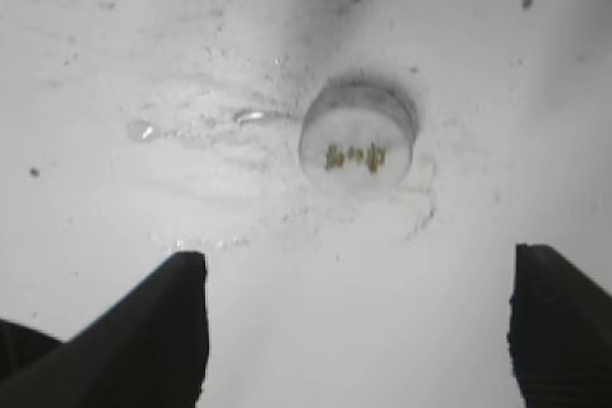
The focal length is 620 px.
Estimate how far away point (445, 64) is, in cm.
15.4
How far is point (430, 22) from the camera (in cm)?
14.8
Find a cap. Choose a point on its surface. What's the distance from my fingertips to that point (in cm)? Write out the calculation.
Where the fingertips would meet: pixel (361, 298), depth ≈ 12.1 cm
Cap: pixel (357, 135), depth ≈ 15.6 cm
Ahead = object depth − fingertip depth = 15.6 − 12.1 = 3.5 cm
Right of the fingertips ≈ -0.1 cm
Down from the fingertips ≈ -3.3 cm
Straight-line distance = √(ahead² + right² + down²) = √(3.5² + (-0.1)² + (-3.3)²) = 4.8 cm
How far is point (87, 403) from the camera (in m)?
0.072
